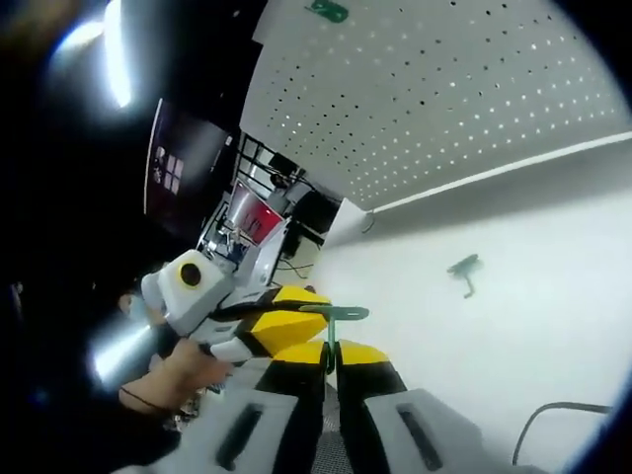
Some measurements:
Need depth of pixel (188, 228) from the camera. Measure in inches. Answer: 30.7
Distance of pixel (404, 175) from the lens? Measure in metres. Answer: 0.338
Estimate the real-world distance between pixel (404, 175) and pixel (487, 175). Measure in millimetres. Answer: 148
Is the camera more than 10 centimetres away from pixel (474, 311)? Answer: Yes.
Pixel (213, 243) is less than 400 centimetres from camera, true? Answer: No.
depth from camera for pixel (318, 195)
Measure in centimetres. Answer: 268.0
